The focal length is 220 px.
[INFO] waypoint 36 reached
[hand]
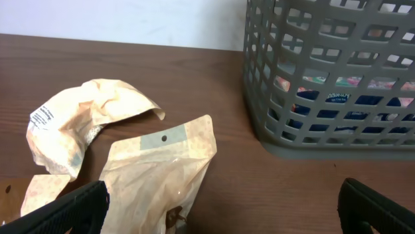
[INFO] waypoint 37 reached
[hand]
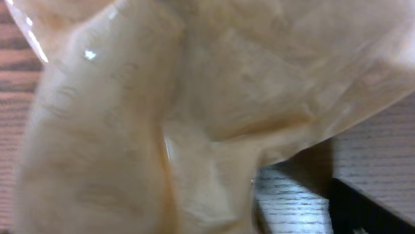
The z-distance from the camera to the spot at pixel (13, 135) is 0.11 m.
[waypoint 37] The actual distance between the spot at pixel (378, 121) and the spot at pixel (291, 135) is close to 0.04 m.
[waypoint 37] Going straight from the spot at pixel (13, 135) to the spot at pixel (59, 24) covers 0.06 m.
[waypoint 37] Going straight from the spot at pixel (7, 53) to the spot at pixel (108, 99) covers 0.05 m.
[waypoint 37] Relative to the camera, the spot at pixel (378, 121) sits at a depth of 0.09 m.
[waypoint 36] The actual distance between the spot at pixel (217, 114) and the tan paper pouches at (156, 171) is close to 0.18 m.
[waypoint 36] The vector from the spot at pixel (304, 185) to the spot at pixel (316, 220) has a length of 0.05 m.
